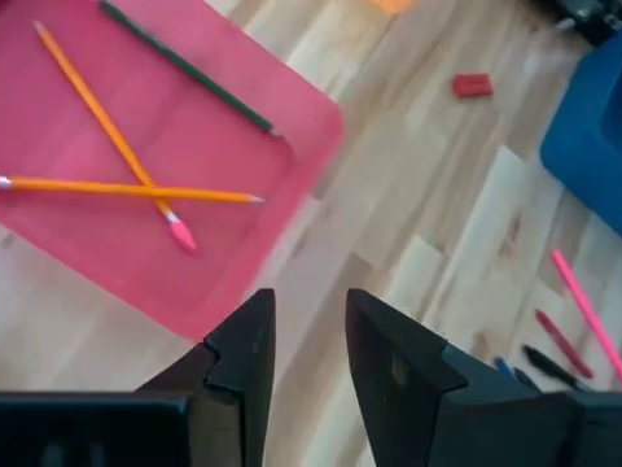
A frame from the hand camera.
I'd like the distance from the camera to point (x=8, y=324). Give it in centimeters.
25.3 centimeters

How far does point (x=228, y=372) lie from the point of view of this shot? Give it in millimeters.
62 millimeters

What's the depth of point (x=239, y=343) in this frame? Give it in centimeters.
7.3 centimeters

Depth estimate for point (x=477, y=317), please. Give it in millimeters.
394 millimeters

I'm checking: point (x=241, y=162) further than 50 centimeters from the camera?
no

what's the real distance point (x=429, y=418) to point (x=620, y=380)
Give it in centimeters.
50.0 centimeters

